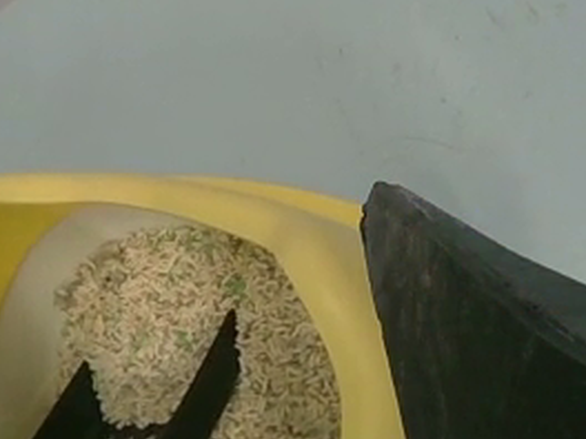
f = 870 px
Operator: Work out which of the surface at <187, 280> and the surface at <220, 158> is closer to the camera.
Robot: The surface at <187, 280>.
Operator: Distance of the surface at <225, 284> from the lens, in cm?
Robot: 42.5cm.
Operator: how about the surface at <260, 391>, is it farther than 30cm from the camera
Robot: Yes.
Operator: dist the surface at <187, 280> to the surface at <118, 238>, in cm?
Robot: 5.0cm.
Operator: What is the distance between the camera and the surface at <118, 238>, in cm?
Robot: 46.0cm.
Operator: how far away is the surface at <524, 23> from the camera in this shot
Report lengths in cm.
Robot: 45.7cm.
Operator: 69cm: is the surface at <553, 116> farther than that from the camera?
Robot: No.
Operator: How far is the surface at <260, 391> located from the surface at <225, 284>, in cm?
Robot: 5.3cm.
